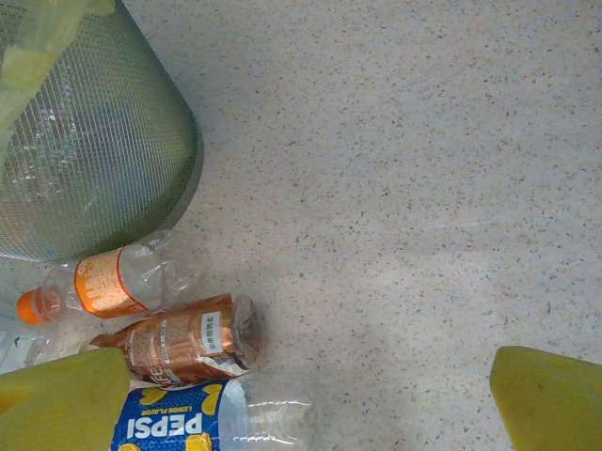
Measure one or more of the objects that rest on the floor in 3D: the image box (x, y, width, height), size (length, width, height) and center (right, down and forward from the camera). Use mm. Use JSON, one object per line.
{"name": "clear plastic bottle", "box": [17, 230, 184, 94], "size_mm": [149, 59, 60], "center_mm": [-160, 57, 308]}

